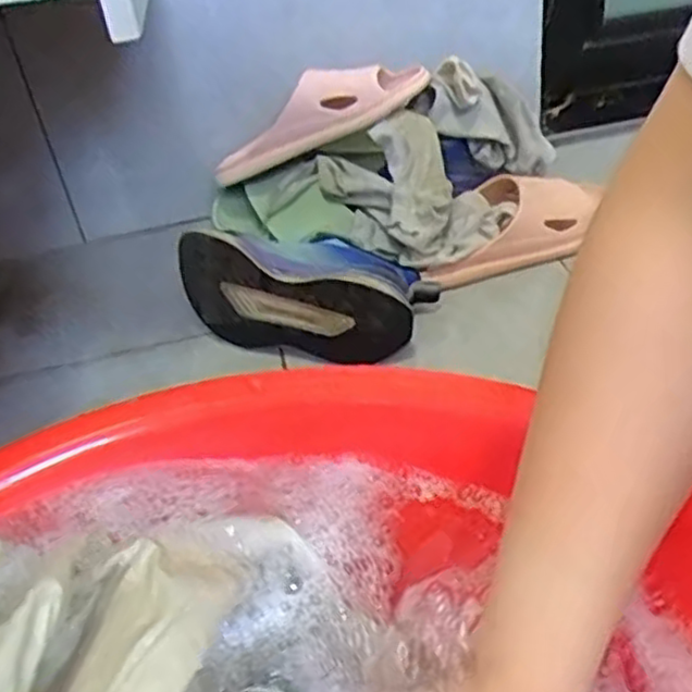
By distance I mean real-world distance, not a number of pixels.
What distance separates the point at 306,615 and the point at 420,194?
1.709 ft

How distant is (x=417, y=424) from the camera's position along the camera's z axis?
40.3cm

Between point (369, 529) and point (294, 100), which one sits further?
point (294, 100)

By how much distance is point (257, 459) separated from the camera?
16.51 inches

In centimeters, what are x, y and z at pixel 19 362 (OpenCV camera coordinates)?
(-33.3, 1.7, 78.3)

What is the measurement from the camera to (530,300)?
0.771 m

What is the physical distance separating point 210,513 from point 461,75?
564 mm

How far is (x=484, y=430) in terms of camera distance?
1.270 feet

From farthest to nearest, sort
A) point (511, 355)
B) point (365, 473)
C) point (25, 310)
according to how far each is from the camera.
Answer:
point (25, 310) > point (511, 355) > point (365, 473)

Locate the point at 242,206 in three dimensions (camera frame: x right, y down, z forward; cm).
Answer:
(-12.4, -16.8, 91.6)

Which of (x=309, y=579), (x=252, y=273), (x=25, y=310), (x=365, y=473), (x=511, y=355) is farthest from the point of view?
(x=25, y=310)

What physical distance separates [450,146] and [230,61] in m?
0.283

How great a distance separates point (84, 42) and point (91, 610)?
511mm

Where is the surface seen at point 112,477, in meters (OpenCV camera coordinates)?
(-0.124, 0.070, 0.406)

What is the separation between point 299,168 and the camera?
84.9 centimetres

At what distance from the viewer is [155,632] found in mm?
305

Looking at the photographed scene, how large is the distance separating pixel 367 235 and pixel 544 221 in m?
0.182

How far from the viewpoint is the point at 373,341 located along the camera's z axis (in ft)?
2.227

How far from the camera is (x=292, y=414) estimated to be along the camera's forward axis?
0.415 meters

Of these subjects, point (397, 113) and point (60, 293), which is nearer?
point (397, 113)

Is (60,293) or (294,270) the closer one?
(294,270)

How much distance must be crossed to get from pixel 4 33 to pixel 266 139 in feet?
1.139

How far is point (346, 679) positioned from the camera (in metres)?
0.331
